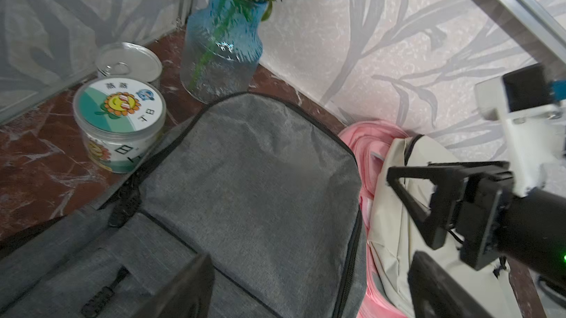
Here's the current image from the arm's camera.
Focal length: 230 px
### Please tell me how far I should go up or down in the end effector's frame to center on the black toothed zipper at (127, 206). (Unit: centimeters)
9.9cm down

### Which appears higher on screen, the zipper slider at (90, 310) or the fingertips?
the fingertips

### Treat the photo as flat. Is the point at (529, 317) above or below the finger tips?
below

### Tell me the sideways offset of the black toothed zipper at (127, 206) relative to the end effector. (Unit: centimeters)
20.4cm to the left

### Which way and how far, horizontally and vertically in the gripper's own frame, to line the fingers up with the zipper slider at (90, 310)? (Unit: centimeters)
18.9cm to the left, 13.1cm down

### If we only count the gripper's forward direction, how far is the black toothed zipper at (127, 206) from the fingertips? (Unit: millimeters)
around 135mm

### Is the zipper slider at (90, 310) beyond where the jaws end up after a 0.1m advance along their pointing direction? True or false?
false

